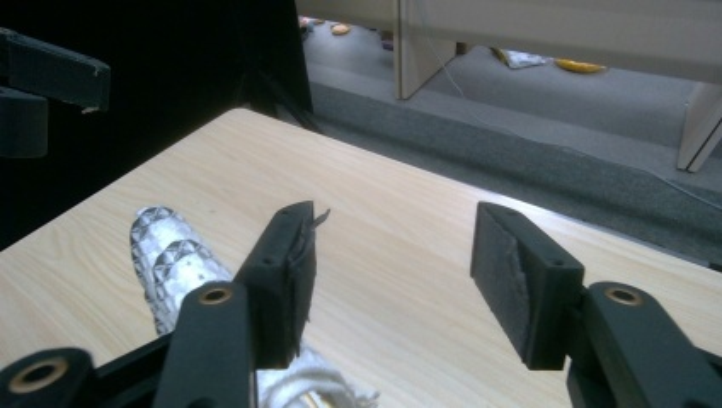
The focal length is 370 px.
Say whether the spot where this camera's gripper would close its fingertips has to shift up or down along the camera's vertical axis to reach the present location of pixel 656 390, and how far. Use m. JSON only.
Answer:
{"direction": "down", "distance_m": 0.017}

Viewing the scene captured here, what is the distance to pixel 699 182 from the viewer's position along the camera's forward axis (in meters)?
1.267

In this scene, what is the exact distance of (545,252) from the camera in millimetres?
72

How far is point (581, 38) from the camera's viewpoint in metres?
1.237

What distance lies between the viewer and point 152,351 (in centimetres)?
6.2

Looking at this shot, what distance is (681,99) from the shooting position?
63.60 inches

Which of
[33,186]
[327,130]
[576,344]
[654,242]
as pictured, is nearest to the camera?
[576,344]

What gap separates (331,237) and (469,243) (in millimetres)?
157

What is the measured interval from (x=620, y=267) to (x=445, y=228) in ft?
0.586

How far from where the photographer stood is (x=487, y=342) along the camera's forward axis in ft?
1.089

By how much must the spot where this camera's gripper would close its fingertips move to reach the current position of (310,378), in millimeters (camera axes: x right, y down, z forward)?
(-27, 58, 23)

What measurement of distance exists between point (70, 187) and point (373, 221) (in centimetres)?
102.7

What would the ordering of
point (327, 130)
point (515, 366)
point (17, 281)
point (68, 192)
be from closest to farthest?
point (515, 366)
point (17, 281)
point (68, 192)
point (327, 130)

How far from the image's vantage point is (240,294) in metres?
0.066

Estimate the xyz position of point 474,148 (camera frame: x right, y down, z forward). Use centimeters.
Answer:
(46.1, -22.3, 149.7)

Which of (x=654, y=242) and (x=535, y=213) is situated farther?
(x=654, y=242)

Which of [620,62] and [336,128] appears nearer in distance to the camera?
[620,62]

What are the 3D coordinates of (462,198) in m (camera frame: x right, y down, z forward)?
(0.127, -0.007, 0.461)

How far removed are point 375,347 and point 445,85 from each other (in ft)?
5.641

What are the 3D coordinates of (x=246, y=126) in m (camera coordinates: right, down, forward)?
(-0.191, -0.129, 0.619)

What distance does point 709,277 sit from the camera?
1.164 ft

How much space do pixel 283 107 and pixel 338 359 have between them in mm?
1373

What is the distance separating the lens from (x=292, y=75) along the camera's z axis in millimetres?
1428

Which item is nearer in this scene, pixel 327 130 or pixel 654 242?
pixel 654 242

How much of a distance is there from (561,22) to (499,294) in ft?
4.801

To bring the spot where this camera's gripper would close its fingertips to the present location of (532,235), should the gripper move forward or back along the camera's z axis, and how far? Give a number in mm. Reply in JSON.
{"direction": "back", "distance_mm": 33}

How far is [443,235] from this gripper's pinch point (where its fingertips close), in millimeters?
323
